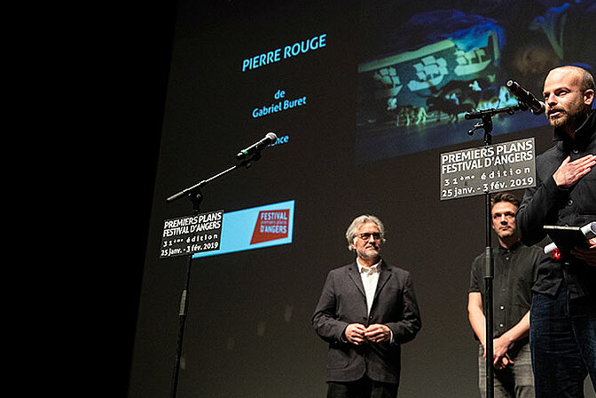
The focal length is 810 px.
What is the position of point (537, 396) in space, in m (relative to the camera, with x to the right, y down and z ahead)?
(0.64, 0.52, 2.17)

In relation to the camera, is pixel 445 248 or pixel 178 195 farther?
pixel 445 248

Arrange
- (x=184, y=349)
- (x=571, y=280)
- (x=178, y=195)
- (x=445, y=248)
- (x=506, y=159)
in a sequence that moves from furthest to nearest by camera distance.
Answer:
(x=184, y=349)
(x=445, y=248)
(x=178, y=195)
(x=506, y=159)
(x=571, y=280)

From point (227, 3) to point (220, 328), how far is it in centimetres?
248

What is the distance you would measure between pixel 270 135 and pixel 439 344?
1.66 metres

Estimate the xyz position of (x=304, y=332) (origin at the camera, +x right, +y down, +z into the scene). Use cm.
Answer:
(4, 82, 508)

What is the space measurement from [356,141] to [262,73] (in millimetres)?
1069

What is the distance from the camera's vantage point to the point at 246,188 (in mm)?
5619

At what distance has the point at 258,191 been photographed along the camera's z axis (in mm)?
5551

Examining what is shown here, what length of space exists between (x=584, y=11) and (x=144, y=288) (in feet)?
12.1

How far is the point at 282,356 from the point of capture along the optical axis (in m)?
5.13

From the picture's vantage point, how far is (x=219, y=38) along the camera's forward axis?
20.2 ft

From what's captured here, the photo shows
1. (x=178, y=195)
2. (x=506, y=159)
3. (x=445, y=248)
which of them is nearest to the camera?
(x=506, y=159)

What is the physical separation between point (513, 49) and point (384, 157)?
1014 mm

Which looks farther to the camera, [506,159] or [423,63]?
[423,63]

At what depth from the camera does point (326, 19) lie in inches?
215

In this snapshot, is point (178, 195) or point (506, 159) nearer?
point (506, 159)

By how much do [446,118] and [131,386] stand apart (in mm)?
3066

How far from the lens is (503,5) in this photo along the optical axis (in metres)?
4.52

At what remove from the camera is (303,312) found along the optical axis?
5098mm

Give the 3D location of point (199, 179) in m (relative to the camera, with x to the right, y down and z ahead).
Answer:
(-0.72, -0.14, 5.95)

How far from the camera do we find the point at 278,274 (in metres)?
5.29

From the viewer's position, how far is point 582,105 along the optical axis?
2.24 metres
